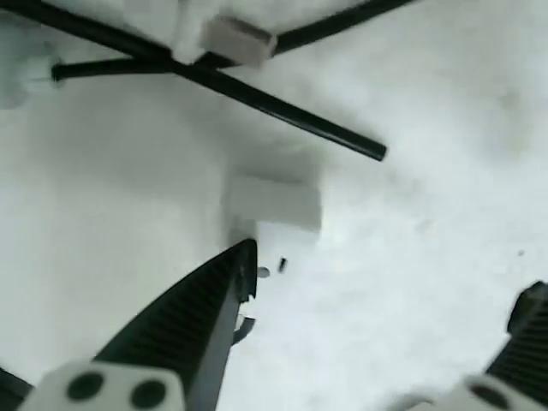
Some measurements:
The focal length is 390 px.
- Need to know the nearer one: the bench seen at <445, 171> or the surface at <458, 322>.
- the bench seen at <445, 171>
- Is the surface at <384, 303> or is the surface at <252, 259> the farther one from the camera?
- the surface at <384, 303>
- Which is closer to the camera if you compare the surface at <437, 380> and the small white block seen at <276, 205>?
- the small white block seen at <276, 205>
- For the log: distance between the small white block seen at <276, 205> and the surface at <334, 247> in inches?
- roughly 1.2 inches
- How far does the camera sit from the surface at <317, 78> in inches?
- roughly 4.5 inches
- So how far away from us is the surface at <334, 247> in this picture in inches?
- roughly 5.9 inches
